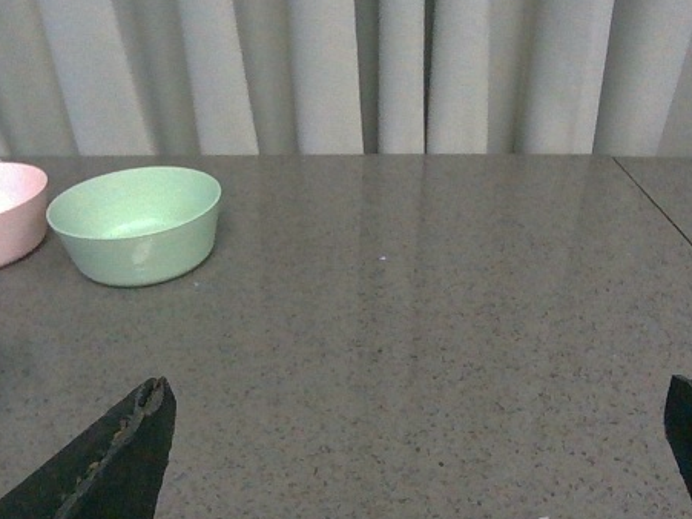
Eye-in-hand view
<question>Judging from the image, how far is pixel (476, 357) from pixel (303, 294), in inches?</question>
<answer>about 4.9 in</answer>
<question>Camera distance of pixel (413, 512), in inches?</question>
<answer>about 10.4 in</answer>
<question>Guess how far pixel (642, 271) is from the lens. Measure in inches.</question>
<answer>about 16.9 in</answer>
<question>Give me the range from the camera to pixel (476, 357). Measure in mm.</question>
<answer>about 353 mm</answer>
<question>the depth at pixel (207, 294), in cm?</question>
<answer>about 41.5 cm</answer>
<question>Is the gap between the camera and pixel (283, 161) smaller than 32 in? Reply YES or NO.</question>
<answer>YES</answer>
